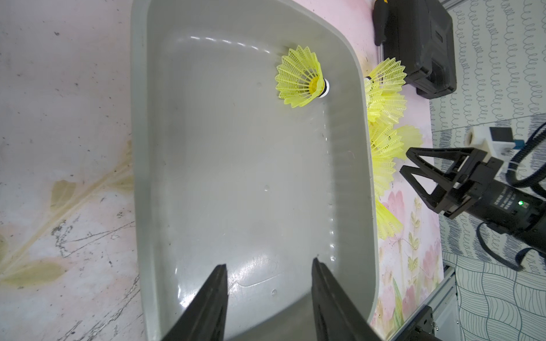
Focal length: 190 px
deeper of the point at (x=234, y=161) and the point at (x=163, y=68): point at (x=234, y=161)
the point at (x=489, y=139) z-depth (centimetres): 30.5
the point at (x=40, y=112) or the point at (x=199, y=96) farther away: point at (x=199, y=96)
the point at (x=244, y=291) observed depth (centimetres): 21.7
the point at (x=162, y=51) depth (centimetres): 17.0
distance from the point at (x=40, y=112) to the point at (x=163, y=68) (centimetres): 9.1
